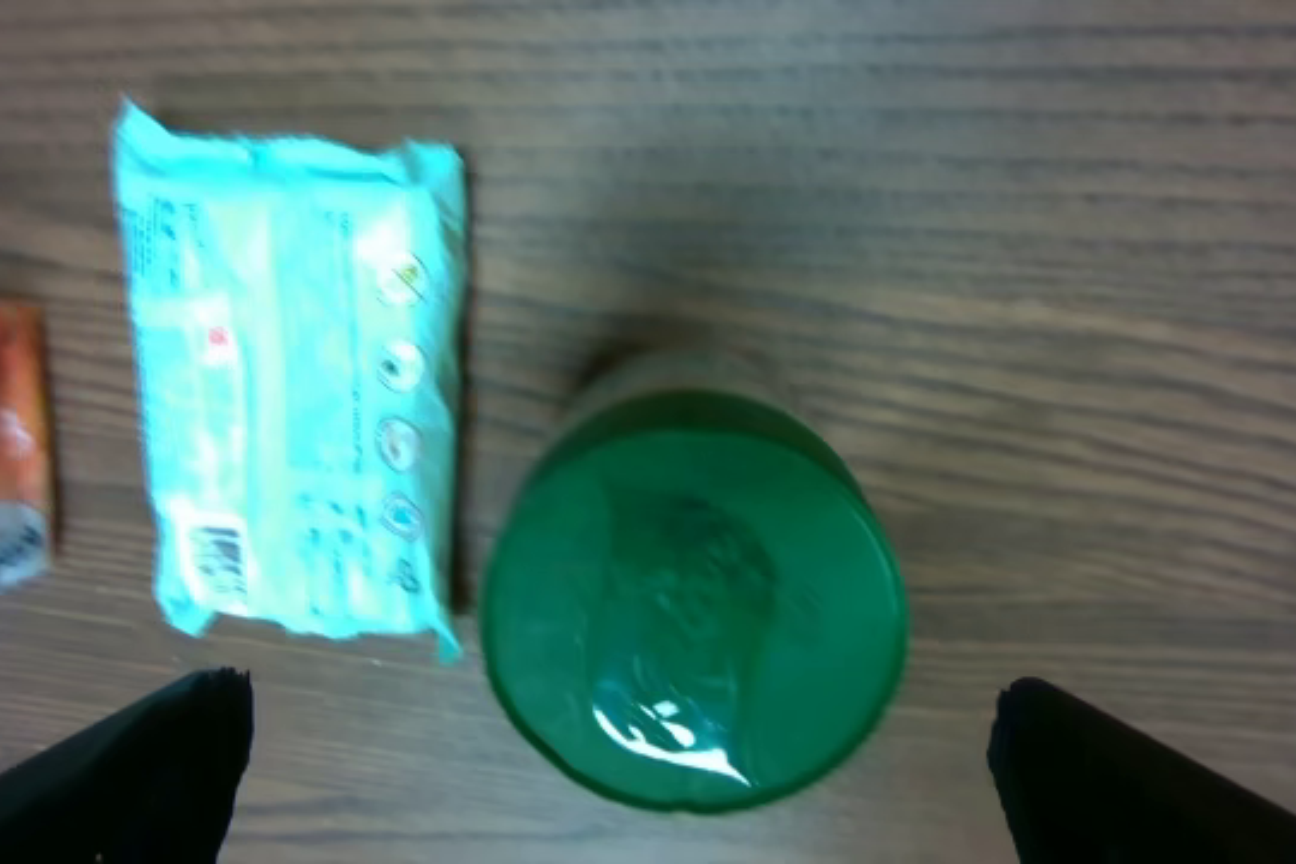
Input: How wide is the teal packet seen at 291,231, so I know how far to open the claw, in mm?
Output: 73
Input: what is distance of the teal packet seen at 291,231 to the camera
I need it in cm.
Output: 16.5
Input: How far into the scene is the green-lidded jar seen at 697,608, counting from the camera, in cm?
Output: 10.5
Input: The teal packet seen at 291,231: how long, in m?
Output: 0.118
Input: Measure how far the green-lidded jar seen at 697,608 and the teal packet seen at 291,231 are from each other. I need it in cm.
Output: 12.1
